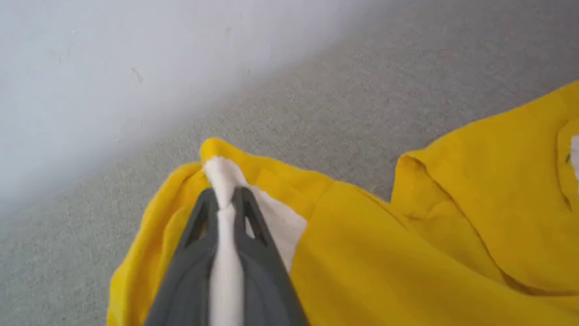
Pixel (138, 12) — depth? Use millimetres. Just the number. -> 253
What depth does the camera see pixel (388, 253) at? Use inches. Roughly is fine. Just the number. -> 6
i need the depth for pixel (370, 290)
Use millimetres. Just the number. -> 158
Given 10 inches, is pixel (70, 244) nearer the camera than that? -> yep
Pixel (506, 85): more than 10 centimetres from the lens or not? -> yep
